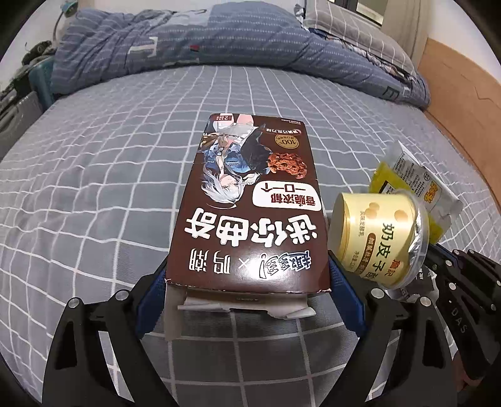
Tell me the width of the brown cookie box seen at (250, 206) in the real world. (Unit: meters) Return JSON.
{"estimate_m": 0.089}

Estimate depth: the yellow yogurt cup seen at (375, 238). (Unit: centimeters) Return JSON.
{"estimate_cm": 10.9}

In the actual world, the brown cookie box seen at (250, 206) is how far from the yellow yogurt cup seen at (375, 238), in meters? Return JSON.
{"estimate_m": 0.088}

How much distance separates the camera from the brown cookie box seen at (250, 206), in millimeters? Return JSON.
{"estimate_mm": 113}

